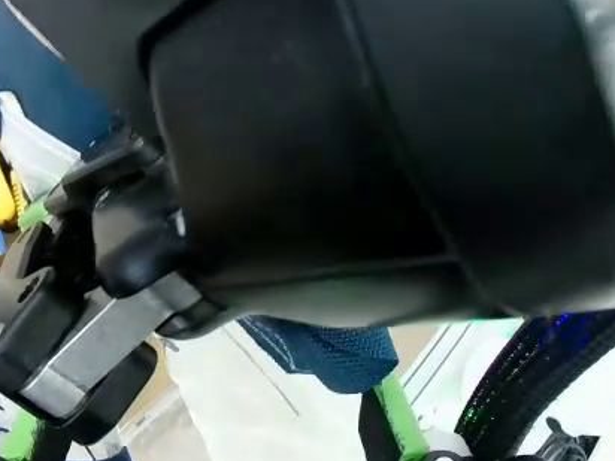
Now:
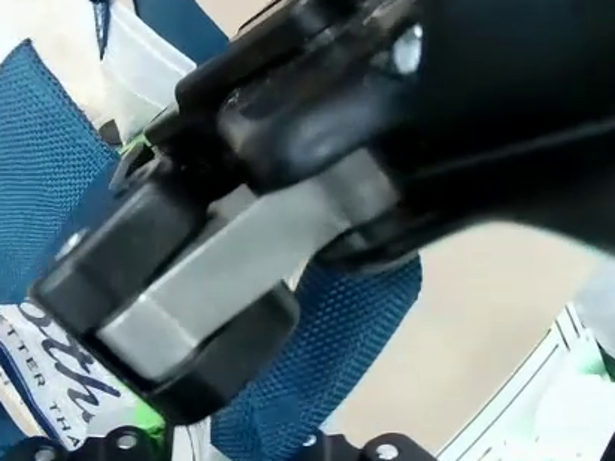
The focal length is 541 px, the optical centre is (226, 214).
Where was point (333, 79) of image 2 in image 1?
[147, 220]
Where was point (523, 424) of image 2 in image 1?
[450, 390]
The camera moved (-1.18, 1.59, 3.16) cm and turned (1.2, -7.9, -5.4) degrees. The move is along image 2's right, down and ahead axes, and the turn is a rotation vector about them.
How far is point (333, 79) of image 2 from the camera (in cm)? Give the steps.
Same point in image 1: (147, 220)
Lens distortion: small
With the camera's turn undone = (147, 220) rotated by (-1.2, 7.9, 5.4) degrees = (221, 227)
Parallax in y = 227 - 79 = 148 px
Pixels from centre = 227 - 214 = 13 px
Depth = (focal length * move down - pixels from centre * move ahead) / parallax = (541 * 1.59 - 13 * 3.16) / 148 = (860.19 - 41.08) / 148 = 819.11 / 148 = 5.5 cm
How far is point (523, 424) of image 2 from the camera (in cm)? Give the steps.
Same point in image 1: (450, 390)
Lens distortion: too large to triangulate
Depth by eye: about 61.9 cm
